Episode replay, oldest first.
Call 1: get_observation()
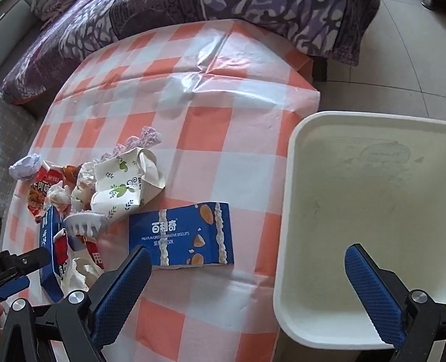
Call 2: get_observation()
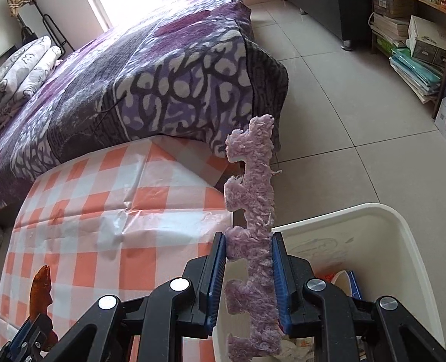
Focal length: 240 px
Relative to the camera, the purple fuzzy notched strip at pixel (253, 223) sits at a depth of 118 mm.
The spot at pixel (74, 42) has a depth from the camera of 1975 mm.
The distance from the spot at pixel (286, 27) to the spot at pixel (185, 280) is 1554 mm.
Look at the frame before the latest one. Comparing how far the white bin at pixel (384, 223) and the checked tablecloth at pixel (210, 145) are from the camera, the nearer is the checked tablecloth.
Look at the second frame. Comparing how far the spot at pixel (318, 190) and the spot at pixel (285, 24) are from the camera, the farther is the spot at pixel (285, 24).
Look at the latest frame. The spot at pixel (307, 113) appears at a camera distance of 711 mm.
